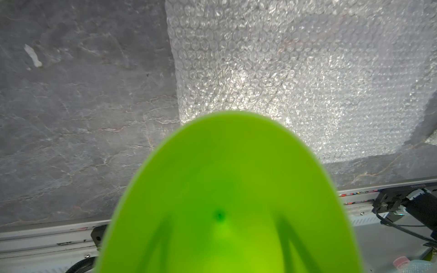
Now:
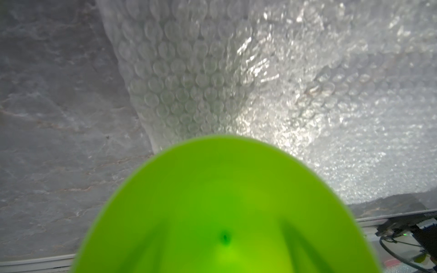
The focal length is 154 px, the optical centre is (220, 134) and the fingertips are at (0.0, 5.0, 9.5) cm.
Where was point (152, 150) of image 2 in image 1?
[177, 90]
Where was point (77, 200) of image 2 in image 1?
[109, 142]
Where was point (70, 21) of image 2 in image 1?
out of view
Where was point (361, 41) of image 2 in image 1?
[311, 3]
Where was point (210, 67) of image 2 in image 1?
[219, 16]
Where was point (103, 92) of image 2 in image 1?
[152, 35]
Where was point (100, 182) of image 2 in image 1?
[132, 122]
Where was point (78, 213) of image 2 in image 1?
[105, 161]
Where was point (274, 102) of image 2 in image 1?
[261, 47]
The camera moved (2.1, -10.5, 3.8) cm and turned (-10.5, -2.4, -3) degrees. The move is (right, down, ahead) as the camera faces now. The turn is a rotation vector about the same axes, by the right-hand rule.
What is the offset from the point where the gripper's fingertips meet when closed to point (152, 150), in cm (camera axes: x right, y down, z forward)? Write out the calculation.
Match in image 1: (177, 90)
Lens distortion: small
Corrected for the turn = (177, 90) rotated by (10.5, 2.4, 3) degrees = (184, 56)
Disparity in y = 56 - 150 = -94 px
Pixels from centre = 56 - 134 = -78 px
Depth = (focal length · move down - pixels from centre · move ahead) / disparity = (154 · (-10.5) - (-78) · 3.8) / (-94) = (-1617 - (-296.4)) / (-94) = -1320.6 / (-94) = 14.0 cm
Right of the camera = (x - centre x) · depth / focal length = (152 - 220) · 14.0 / 154 = -6.2 cm
Down from the camera = (y - centre y) · depth / focal length = (150 - 134) · 14.0 / 154 = 1.5 cm
From the fingertips = (right, down, depth) - fingertips = (-6.2, 1.5, 14.0) - (0.0, 5.0, 9.5) = (-6.2, -3.5, 4.5) cm
Between the fingers? no
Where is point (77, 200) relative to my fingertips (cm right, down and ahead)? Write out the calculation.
Match in image 1: (109, 142)
Lens distortion: small
Corrected for the turn = (109, 142) rotated by (10.5, 2.4, 3) degrees = (118, 108)
Disparity in y = 108 - 200 = -92 px
Pixels from centre = 108 - 134 = -26 px
Depth = (focal length · move down - pixels from centre · move ahead) / disparity = (154 · (-10.5) - (-26) · 3.8) / (-92) = (-1617 - (-98.8)) / (-92) = -1518.2 / (-92) = 16.5 cm
Right of the camera ≈ -15.4 cm
Down from the camera ≈ 6.6 cm
From the fingertips = (right, down, depth) - fingertips = (-15.4, 6.6, 16.5) - (0.0, 5.0, 9.5) = (-15.4, 1.6, 7.0) cm
Between the fingers? no
